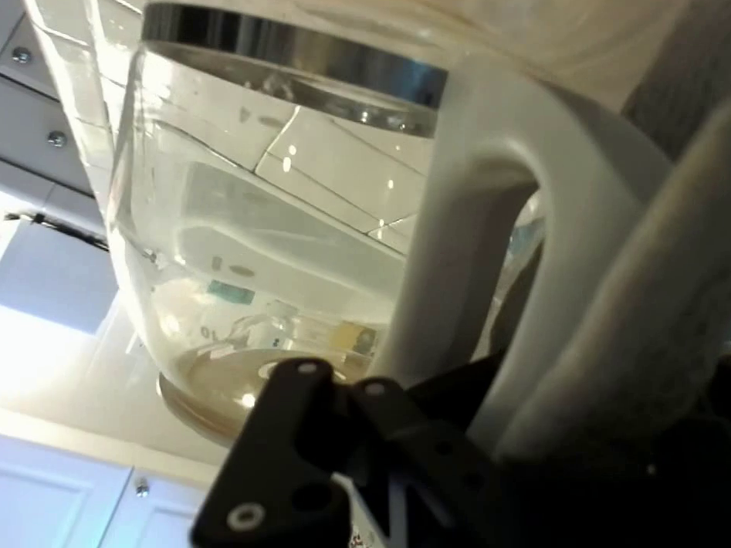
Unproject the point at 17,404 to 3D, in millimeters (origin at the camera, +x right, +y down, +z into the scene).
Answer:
(-959, 364, 1673)

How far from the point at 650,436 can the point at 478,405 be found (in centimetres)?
3.8

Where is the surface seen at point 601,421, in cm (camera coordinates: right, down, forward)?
(3.9, 2.5, 9.1)

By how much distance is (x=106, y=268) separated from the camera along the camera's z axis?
55.55 inches

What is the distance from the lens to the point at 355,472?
96mm

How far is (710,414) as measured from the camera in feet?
0.308

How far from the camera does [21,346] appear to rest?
1662mm

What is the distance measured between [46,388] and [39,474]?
246 millimetres

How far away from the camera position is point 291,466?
9.6cm

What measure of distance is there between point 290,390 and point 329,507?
0.034 metres

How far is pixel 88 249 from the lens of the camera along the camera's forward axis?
1.393 metres

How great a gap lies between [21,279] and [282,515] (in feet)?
4.827

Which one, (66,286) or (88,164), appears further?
(66,286)

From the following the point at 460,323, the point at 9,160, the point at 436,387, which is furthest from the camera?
the point at 9,160

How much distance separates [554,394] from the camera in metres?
0.094

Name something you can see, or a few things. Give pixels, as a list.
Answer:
- glass pot [269, 219]
- mat [685, 303]

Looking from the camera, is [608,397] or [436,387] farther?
[436,387]

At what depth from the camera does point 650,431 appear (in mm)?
91
